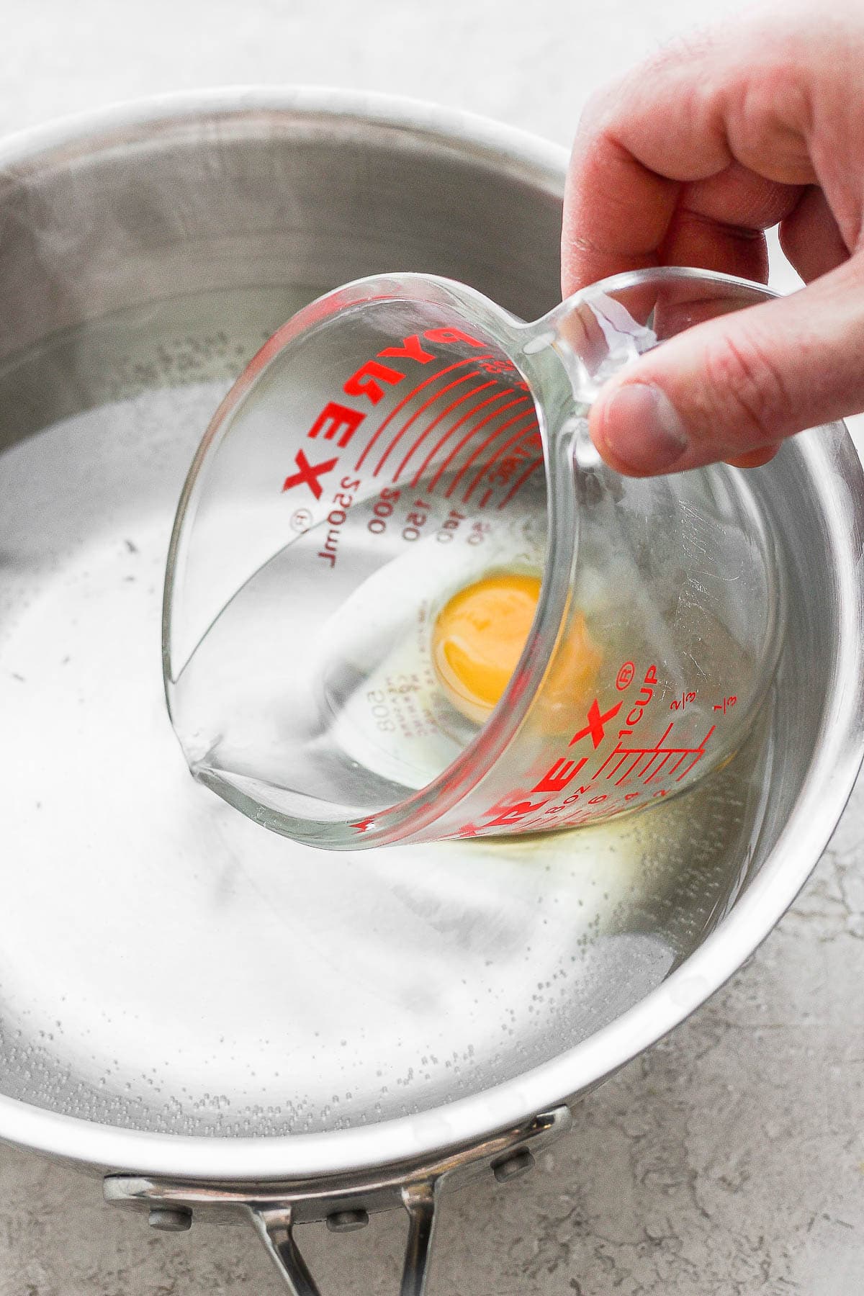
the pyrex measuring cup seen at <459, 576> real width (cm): 9.2
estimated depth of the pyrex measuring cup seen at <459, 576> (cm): 32.2
